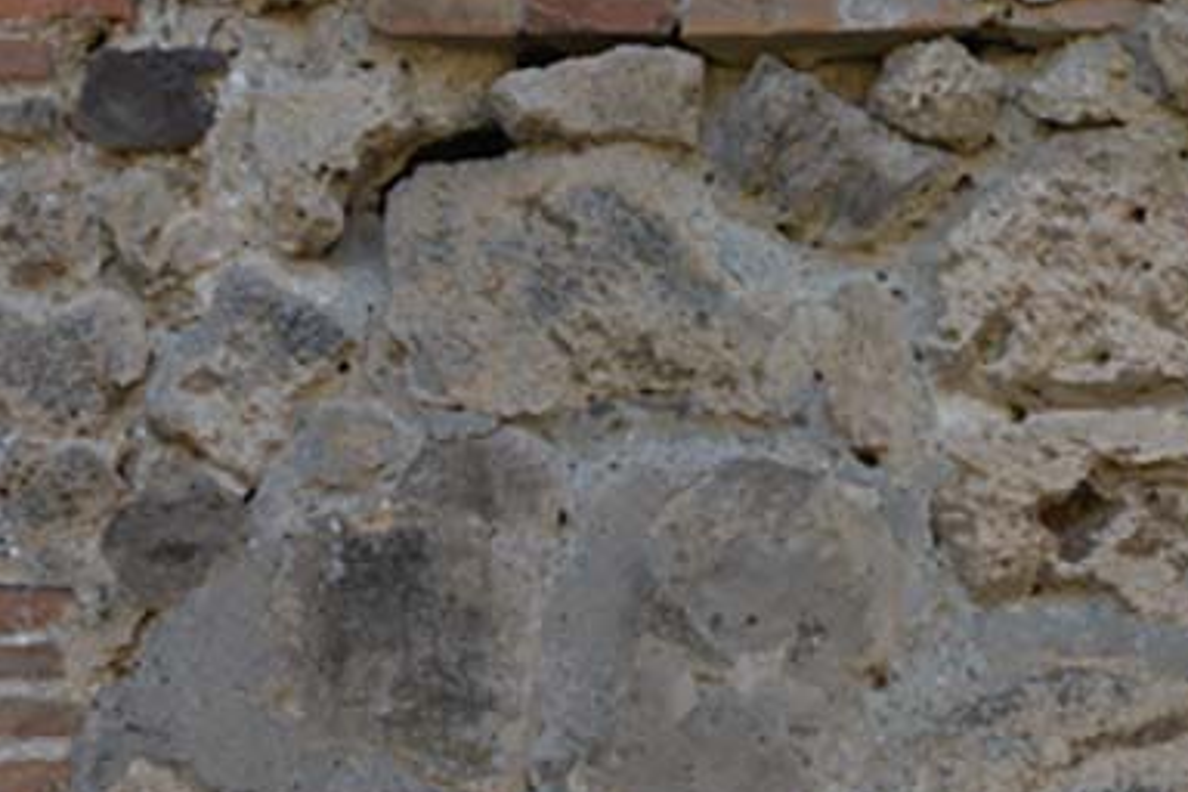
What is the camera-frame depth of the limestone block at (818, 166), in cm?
253.2
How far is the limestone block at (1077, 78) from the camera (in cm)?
236.0
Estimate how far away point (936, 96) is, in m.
2.469
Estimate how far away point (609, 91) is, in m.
2.467
